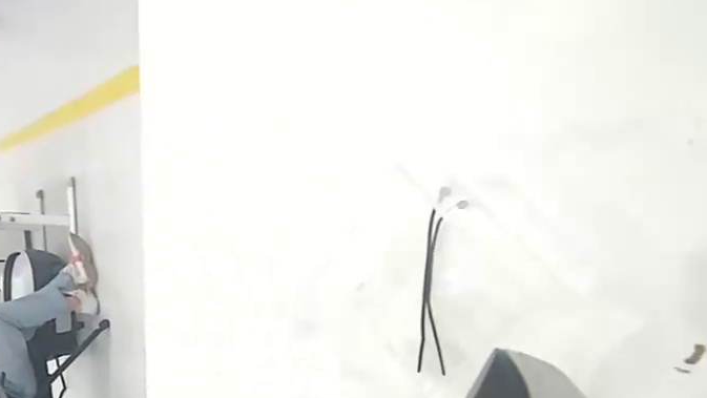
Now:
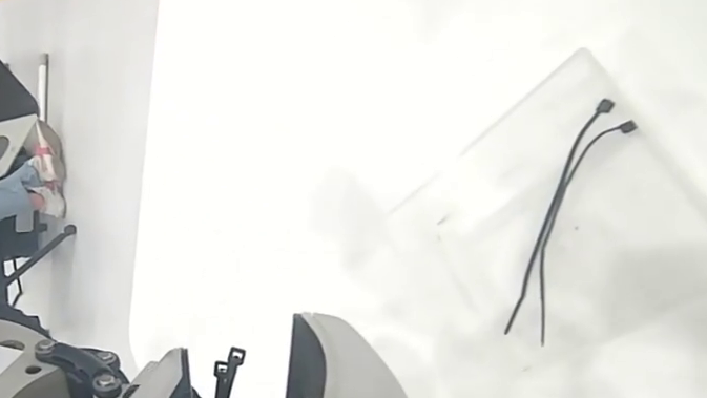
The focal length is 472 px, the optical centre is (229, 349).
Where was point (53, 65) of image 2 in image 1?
[79, 186]
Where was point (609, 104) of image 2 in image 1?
[448, 189]
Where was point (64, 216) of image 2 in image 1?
[98, 313]
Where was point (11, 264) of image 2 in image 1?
[53, 362]
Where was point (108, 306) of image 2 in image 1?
[144, 390]
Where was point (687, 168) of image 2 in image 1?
[507, 230]
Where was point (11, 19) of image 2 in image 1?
[42, 154]
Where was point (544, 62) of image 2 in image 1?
[401, 164]
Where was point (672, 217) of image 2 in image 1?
[507, 268]
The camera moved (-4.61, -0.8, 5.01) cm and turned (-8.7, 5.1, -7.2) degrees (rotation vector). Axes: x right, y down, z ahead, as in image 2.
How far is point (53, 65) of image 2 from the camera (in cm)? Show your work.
Same point in image 1: (79, 186)
Lens distortion: small
With the camera's turn undone = (79, 186) rotated by (8.7, -5.1, 7.2) degrees = (47, 71)
Disparity in x = 47 − 53 = -6 px, too small to triangulate
Estimated depth ≈ 225.6 cm
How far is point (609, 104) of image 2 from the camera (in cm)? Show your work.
Same point in image 1: (448, 189)
Lens distortion: small
With the camera's turn undone = (448, 189) rotated by (8.7, -5.1, 7.2) degrees = (433, 140)
Disparity in x = 433 − 609 = -176 px
Pixels from centre = 433 − 229 = 204 px
Depth = (focal length × move right − pixels from centre × move ahead) ÷ disparity = (472 × (-4.61) − 204 × 5.01) ÷ (-176) = (-2175.92 − 1022.04) ÷ (-176) = -3197.96 ÷ (-176) = 18.2 cm
